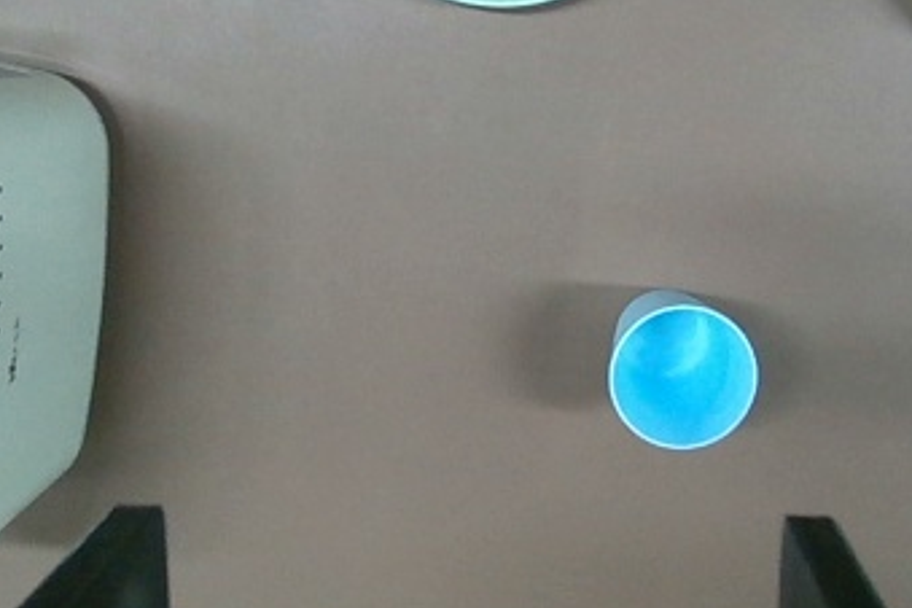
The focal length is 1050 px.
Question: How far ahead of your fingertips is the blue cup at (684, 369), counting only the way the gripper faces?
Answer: ~42.5 cm

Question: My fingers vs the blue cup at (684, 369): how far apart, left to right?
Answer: right: 9.1 cm

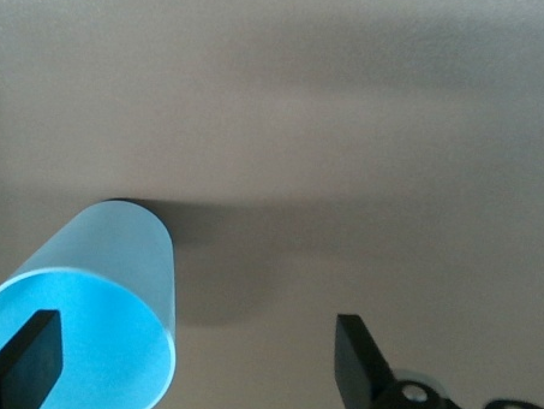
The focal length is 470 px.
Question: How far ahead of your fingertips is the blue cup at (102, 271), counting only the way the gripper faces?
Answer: ~0.8 cm

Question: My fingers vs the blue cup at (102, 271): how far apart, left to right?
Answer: left: 3.6 cm

